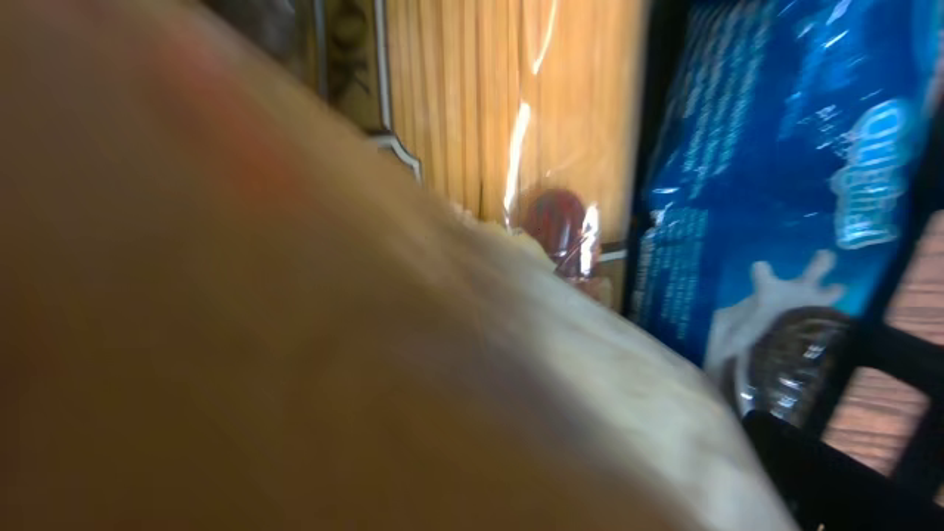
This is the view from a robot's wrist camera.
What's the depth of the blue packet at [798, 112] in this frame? 9.3 centimeters.
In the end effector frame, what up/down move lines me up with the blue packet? Up: 5.8 centimeters.
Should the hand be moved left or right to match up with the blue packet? Right.
